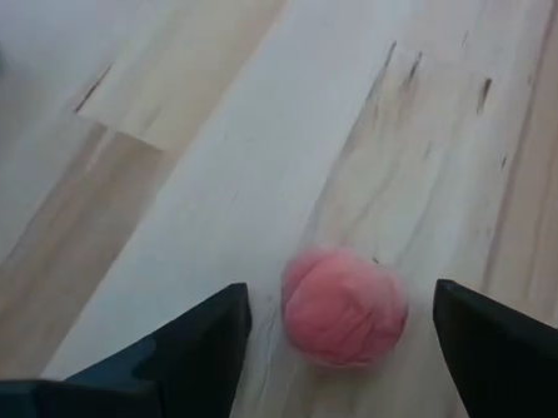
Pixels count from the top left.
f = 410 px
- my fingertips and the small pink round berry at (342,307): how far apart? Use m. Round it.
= 0.02
